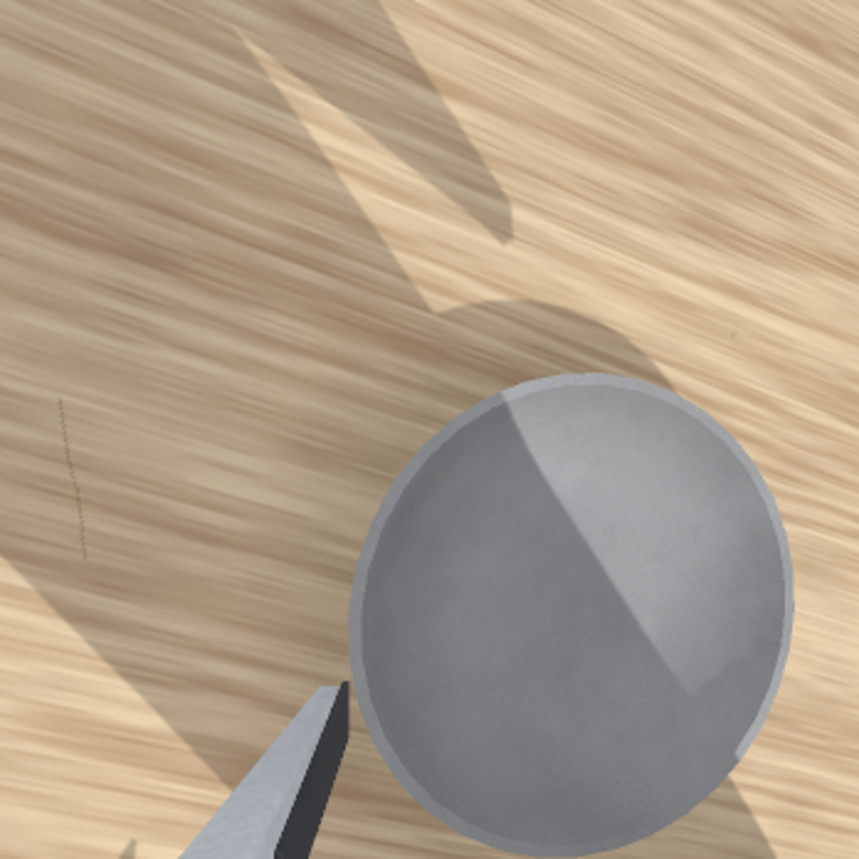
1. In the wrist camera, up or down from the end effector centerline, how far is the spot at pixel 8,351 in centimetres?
up by 4.4 cm
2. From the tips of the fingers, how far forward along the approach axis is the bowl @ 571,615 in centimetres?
around 11.3 cm
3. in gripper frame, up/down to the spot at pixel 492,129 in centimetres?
up by 10.4 cm
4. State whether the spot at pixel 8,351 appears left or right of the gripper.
left
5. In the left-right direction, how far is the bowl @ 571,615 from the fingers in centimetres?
left by 0.8 cm
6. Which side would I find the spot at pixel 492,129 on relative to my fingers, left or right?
left
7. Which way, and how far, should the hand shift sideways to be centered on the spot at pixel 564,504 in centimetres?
left by 1.0 cm
